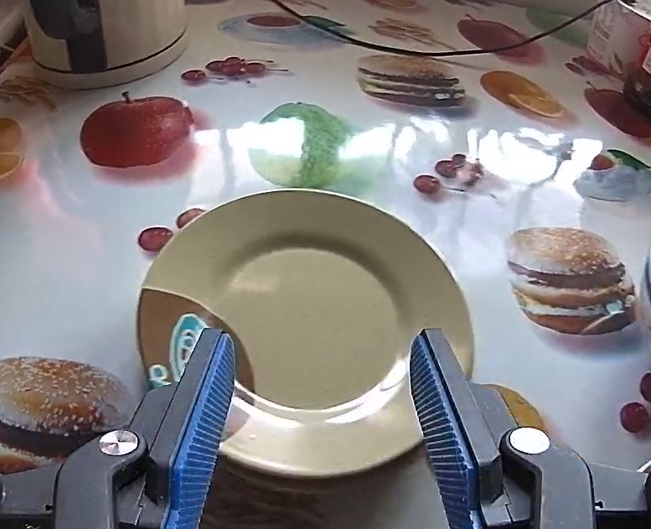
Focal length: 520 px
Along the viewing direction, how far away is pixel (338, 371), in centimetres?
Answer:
I'd say 22.1 centimetres.
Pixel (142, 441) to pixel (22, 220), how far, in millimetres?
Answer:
I get 256 millimetres.
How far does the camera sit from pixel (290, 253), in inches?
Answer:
The depth is 10.1 inches.
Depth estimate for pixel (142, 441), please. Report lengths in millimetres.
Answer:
80 millimetres from the camera.
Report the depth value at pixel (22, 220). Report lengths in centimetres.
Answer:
It's about 27.7 centimetres away.
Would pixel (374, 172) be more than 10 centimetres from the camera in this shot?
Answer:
yep
